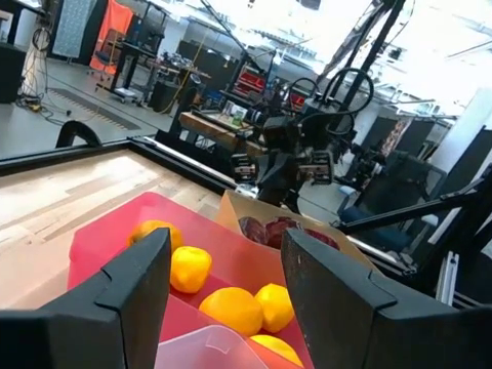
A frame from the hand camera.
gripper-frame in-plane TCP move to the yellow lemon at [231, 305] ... Right: 20 mm; down: 164 mm.
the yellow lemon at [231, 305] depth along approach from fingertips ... 168 mm.
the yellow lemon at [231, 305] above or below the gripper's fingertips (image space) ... Below.
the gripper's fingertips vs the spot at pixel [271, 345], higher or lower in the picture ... Higher.
